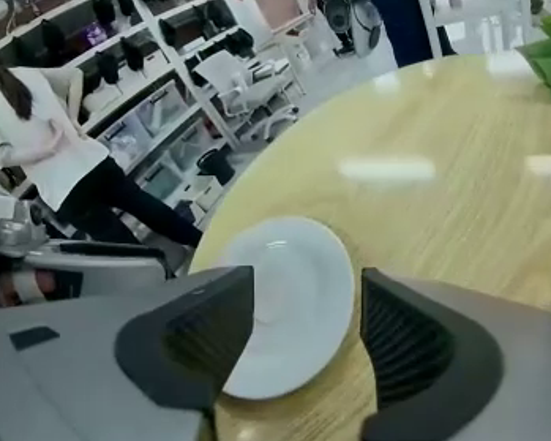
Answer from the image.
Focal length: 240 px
Measured from the camera, the farther of the surface at (130, 94) and the surface at (504, 100) is the surface at (130, 94).
Taking depth into account, the surface at (504, 241) and the surface at (327, 184) are 6.9 inches apart.
distance from the surface at (417, 90) to the surface at (419, 71) is roughly 2.7 inches
Seen from the camera, the surface at (327, 184) lies at a depth of 10.1 inches.
Looking through the camera, the surface at (417, 90) is about 10.4 inches away.
For the surface at (504, 241) versus the surface at (419, 71), the deeper object is the surface at (419, 71).
